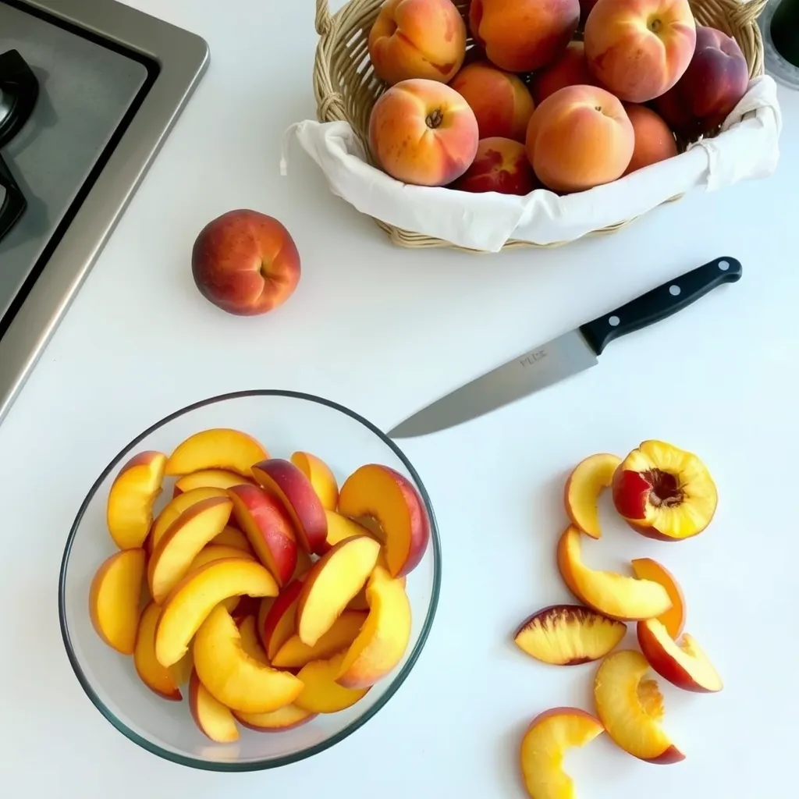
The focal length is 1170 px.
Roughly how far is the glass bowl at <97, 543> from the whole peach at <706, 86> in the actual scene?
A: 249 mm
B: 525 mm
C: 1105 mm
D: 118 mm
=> B: 525 mm
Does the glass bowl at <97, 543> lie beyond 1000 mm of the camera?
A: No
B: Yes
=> A: No
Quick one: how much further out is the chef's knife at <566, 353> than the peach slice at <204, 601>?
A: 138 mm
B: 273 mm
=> A: 138 mm
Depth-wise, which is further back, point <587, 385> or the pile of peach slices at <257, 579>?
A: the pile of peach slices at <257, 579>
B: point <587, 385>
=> B: point <587, 385>
